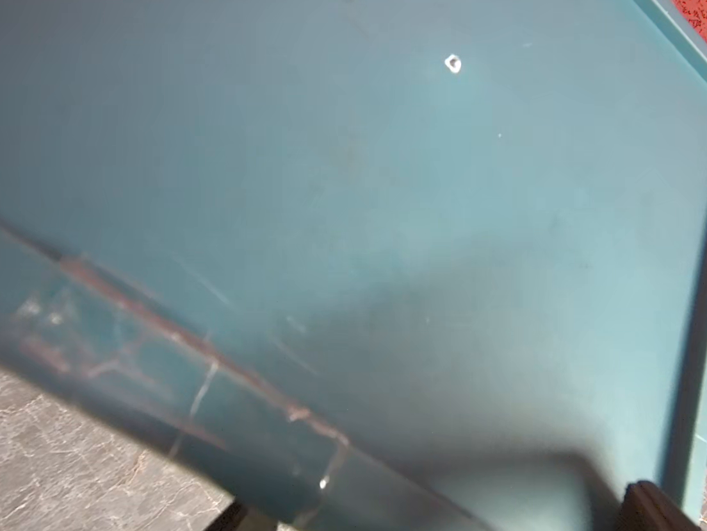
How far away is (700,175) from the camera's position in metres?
0.133

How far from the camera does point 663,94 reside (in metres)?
0.138

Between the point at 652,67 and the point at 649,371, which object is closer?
the point at 649,371

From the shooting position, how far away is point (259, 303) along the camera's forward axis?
0.261 ft

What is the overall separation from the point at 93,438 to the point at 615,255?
0.876ft

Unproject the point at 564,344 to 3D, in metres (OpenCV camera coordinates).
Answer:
(0.053, 0.019, 0.099)

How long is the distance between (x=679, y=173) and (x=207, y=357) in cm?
15.3

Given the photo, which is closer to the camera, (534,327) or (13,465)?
(534,327)

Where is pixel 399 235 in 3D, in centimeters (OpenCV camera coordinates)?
(1.0, -0.6, 9.2)

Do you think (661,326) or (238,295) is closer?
(238,295)

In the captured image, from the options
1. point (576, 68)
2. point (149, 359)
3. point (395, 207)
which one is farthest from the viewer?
point (576, 68)

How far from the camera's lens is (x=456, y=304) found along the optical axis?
9.3cm

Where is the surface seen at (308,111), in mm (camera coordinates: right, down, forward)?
(-8, -30, 93)

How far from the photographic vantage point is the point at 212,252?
0.079 metres

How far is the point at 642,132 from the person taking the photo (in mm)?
129

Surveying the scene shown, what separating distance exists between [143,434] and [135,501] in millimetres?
224

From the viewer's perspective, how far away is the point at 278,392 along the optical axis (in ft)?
0.251

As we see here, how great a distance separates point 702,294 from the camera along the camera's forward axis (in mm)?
117

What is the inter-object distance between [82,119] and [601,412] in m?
0.119

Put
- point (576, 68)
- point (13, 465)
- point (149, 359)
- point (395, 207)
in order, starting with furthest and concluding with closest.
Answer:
point (13, 465) > point (576, 68) > point (395, 207) > point (149, 359)

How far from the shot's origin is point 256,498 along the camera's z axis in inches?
2.78

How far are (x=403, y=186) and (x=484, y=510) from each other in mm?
66

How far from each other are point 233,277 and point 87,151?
0.027 m
